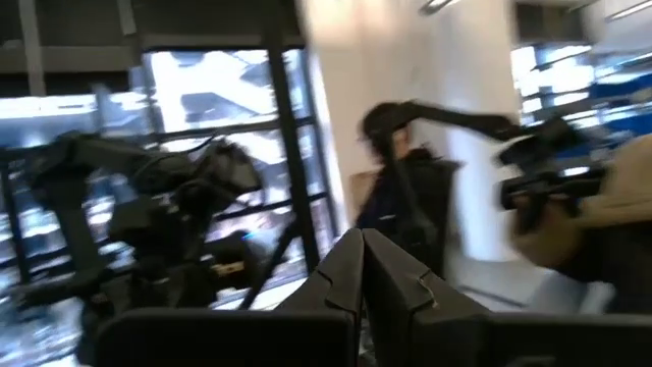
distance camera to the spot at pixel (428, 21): 3.33 metres.
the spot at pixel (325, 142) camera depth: 3.26 metres.
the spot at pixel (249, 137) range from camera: 3.17 metres.
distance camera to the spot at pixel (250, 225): 3.11 metres.
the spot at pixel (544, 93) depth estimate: 3.27 metres.
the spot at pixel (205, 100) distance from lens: 3.03 metres.
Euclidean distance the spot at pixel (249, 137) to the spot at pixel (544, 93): 2.96 metres.
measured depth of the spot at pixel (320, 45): 3.15 metres.
